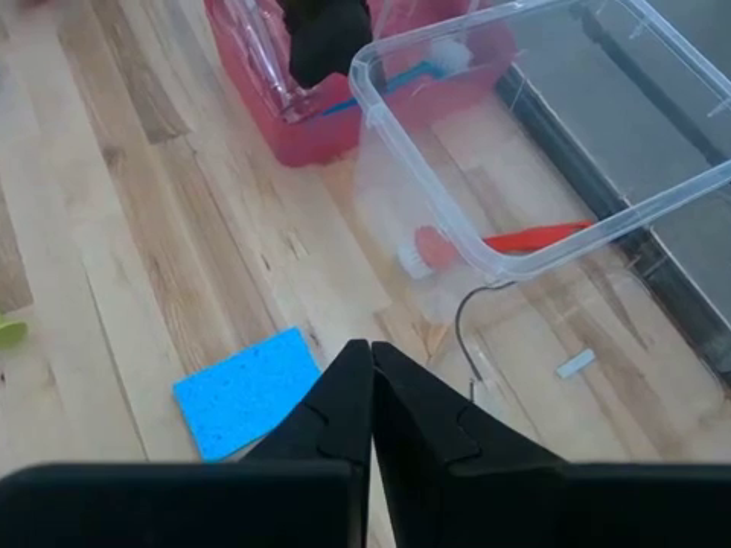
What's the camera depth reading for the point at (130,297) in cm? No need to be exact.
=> 38 centimetres.
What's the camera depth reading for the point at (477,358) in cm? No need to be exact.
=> 42 centimetres.
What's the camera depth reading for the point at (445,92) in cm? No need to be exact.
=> 45 centimetres.
